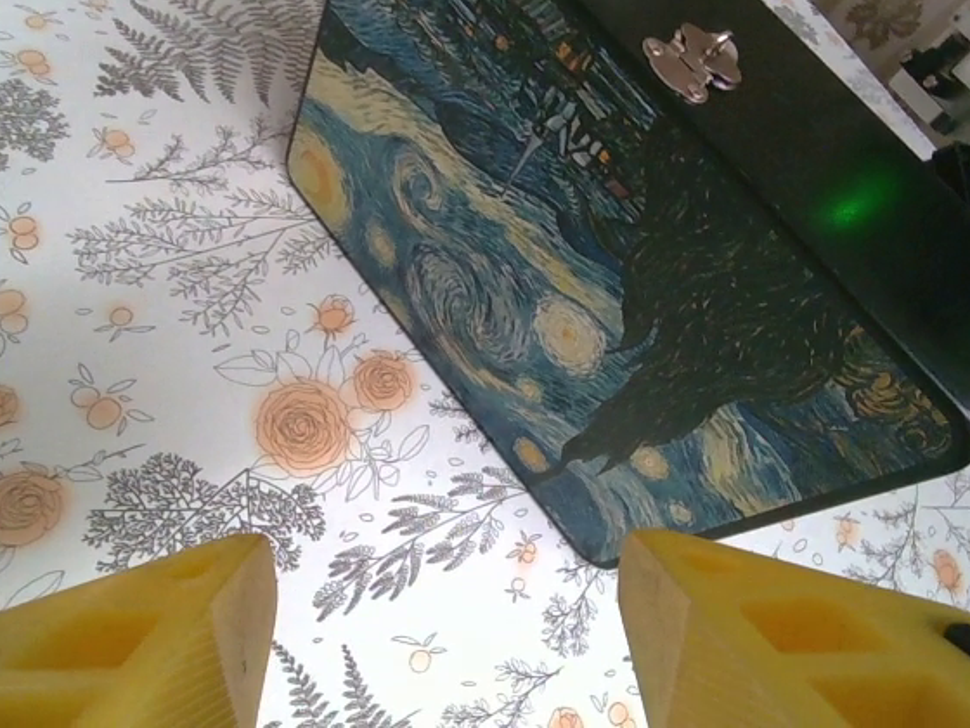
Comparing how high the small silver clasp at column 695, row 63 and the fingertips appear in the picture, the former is higher.
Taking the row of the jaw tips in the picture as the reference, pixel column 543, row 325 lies above it.
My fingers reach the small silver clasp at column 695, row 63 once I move 6.8 centimetres to the right, 5.3 centimetres up and 12.8 centimetres forward.
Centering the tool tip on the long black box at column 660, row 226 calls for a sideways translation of 6.1 centimetres to the right.
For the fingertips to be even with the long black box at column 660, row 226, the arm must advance 11.6 centimetres.
